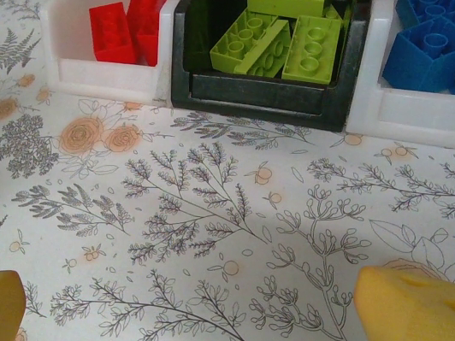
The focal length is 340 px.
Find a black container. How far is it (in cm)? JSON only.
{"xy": [212, 2], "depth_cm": 25.9}
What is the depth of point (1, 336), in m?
0.084
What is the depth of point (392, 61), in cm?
22.9
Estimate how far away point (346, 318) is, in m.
0.177
